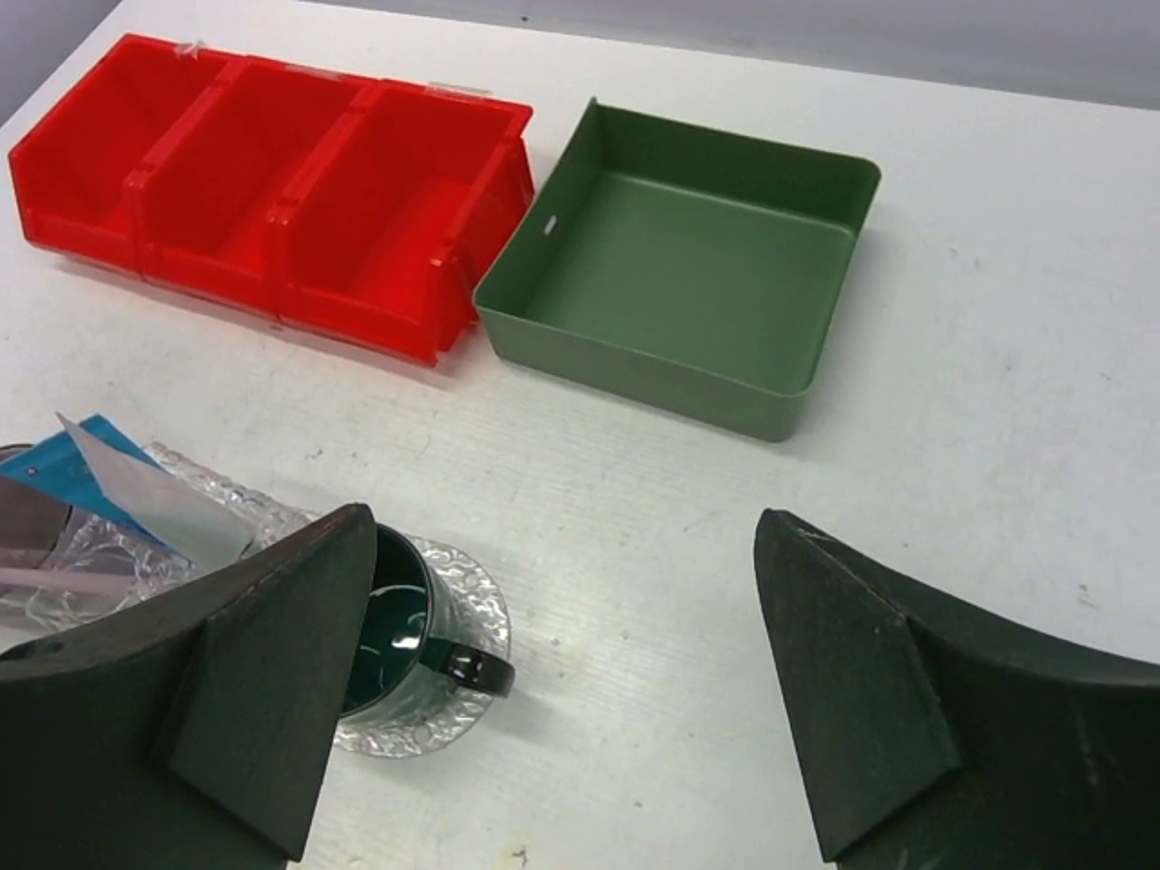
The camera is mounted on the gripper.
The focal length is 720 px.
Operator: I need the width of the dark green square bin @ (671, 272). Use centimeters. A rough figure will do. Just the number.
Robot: 20
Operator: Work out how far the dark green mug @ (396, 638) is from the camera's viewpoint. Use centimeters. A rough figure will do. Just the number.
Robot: 39
